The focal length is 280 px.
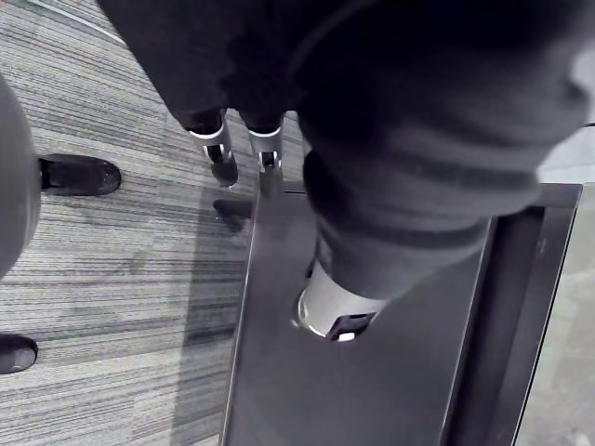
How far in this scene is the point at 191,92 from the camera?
0.08 m

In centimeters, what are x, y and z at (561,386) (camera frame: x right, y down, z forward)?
(14.8, 8.9, 16.2)

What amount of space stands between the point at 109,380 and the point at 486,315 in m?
0.69

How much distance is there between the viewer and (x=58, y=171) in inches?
17.18

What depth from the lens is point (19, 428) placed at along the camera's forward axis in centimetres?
49.0

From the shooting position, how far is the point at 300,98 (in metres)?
0.06

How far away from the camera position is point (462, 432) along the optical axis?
0.20 m

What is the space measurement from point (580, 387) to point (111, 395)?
29.19 inches

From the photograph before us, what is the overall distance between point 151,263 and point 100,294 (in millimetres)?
101

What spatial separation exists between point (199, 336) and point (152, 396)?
0.15 meters

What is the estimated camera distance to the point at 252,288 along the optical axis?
44.0 cm

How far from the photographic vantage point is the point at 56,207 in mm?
480

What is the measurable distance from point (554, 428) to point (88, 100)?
0.70 m

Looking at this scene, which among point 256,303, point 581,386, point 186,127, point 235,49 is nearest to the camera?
point 235,49

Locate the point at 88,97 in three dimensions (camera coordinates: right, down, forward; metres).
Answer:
(-0.377, -0.236, 0.483)

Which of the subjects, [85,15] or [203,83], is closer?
[203,83]

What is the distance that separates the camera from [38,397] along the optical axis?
0.50 meters

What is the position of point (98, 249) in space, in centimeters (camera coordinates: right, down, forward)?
(-39.0, 3.0, 52.7)

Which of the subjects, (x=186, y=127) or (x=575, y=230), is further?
(x=575, y=230)

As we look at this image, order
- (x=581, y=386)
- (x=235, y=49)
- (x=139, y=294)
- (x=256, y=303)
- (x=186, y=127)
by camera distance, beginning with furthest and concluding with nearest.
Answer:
(x=139, y=294) → (x=256, y=303) → (x=581, y=386) → (x=186, y=127) → (x=235, y=49)

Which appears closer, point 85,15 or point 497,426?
point 497,426

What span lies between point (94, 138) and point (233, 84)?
56.9 centimetres

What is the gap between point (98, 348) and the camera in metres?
0.55
